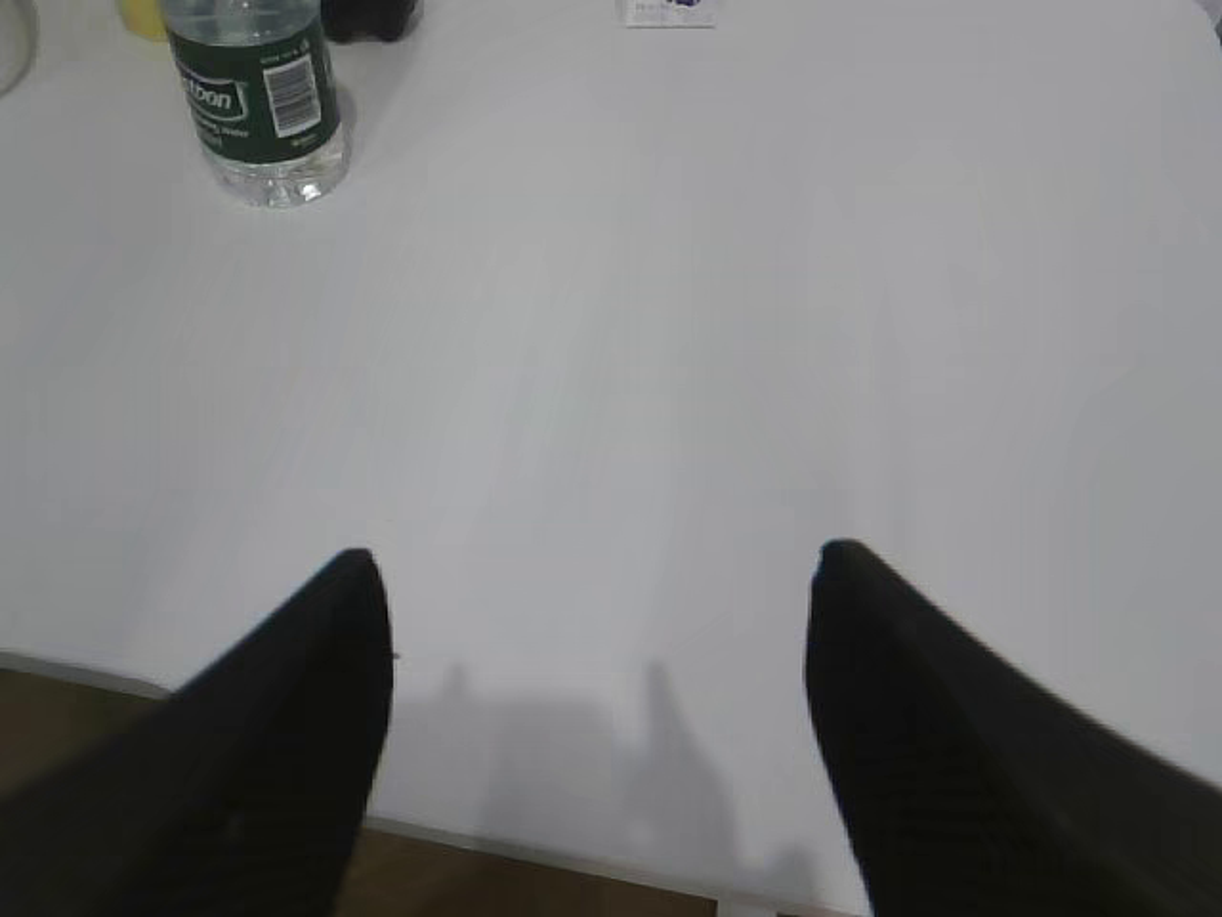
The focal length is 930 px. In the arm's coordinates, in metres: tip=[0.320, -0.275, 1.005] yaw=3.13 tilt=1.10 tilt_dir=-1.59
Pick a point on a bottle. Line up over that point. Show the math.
Bottle: at (252, 58)
Going straight down, the gripper lands at: (583, 908)
Error right in the image ~ -0.120 m
Error up in the image ~ 0.261 m
Image right, in the arm's axes = (cos(yaw), sin(yaw)) = (cos(3.13), sin(3.13)) = (-1.000, 0.012)
Image up, in the arm's axes = (-sin(yaw), cos(yaw)) = (-0.012, -1.000)
Move = error right * image right + error up * image up = -0.120 * (-1.000, 0.012) + 0.261 * (-0.012, -1.000) = (0.117, -0.262) m
Target = tip + move = (0.320, -0.275) + (0.117, -0.262) = (0.437, -0.537) m
Distance to move = sqrt(0.117**2 + (-0.262)**2) = 0.287 m
Lined up to begin with (within 0.02 m)? 0.287 >= 0.02, so no
